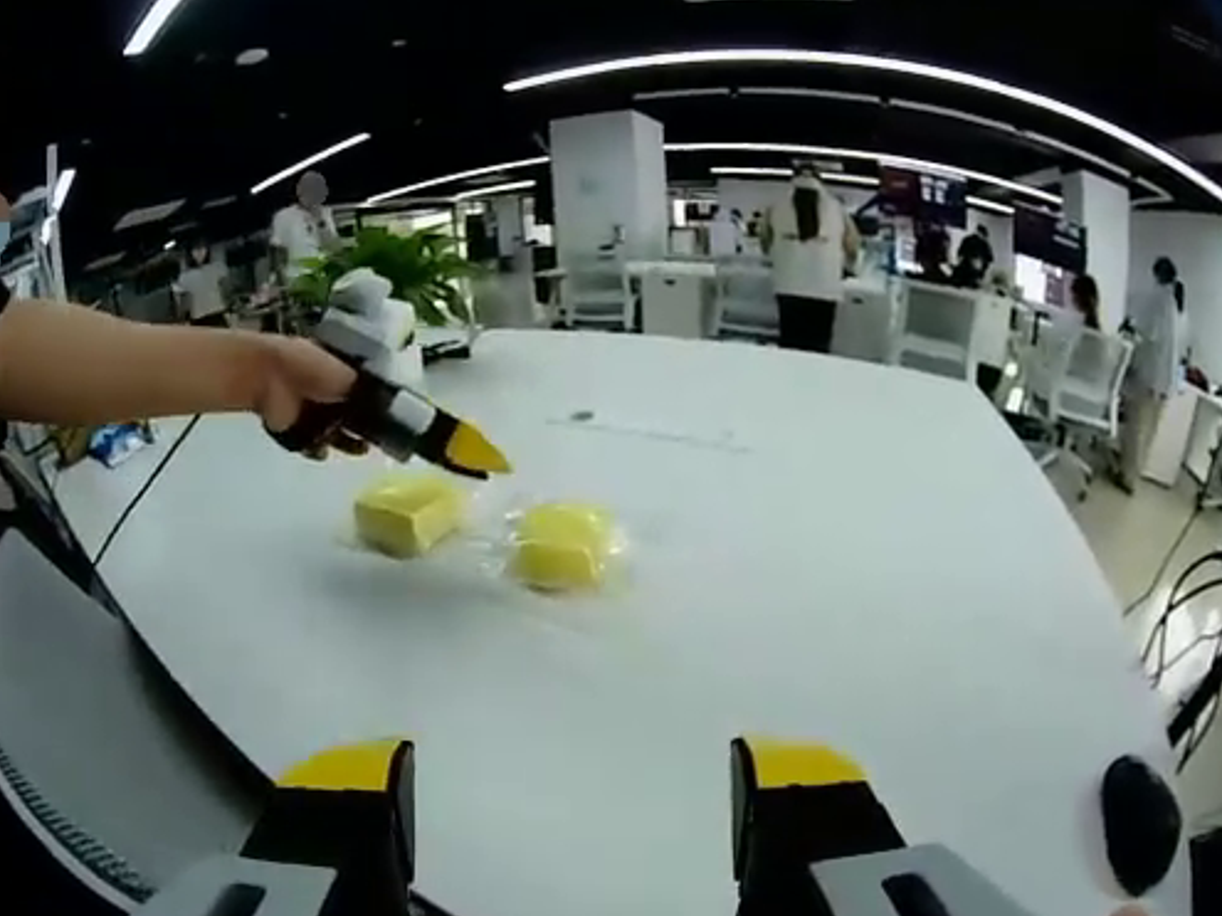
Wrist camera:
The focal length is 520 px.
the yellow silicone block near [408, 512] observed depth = 449 millimeters.
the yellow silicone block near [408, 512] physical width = 100 millimeters.
